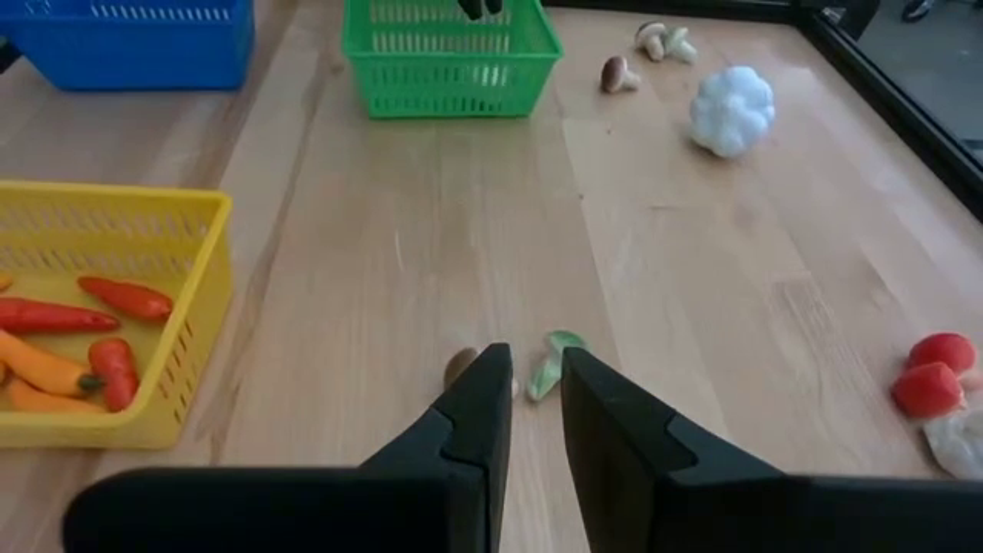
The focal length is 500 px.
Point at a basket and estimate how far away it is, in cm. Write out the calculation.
Pixel: (446, 66)
Opposite edges: (350, 59), (556, 59)
Span in the image = 556 - 350 = 206 px
True span ≈ 14.0 cm
Distance from the camera = focal length × true span / span in the image = 500 × 14.0 / 206 = 34.0 cm
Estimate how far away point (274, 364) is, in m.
0.241
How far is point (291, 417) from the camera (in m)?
0.226
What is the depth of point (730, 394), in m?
0.254
